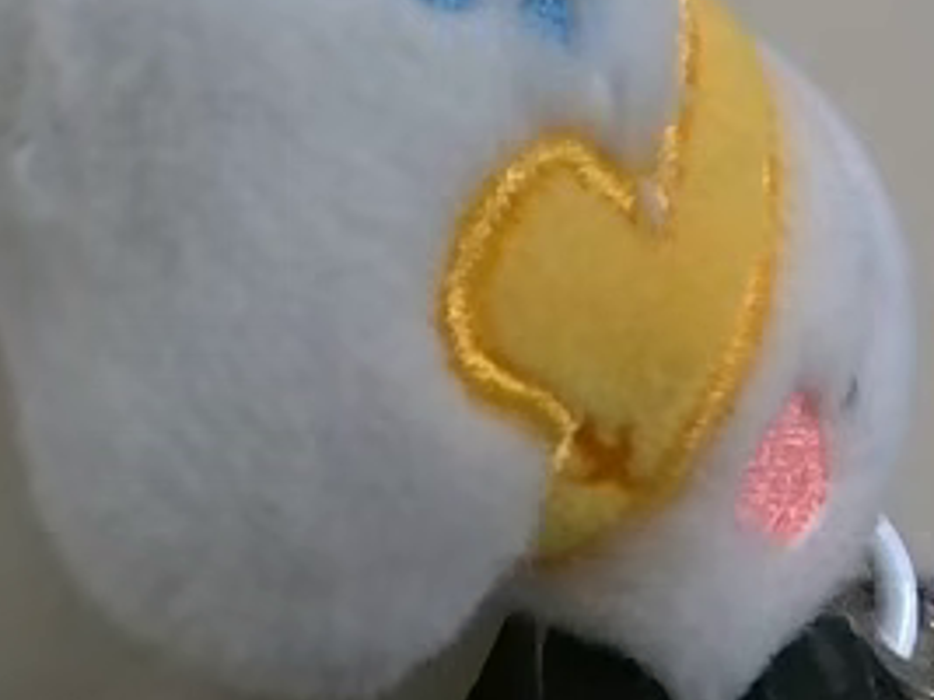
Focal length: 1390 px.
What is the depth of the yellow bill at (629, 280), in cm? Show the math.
Real size ≈ 1.7 cm
Endpoints: (512, 160), (735, 388)
Apparent size = √((735 - 512)² + (388 - 160)²) = 319 px
Depth = focal length × real size / apparent size = 1390 × 1.7 / 319 = 7.4 cm
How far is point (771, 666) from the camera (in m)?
0.077
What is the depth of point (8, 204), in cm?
6.4
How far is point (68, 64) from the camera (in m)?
0.061
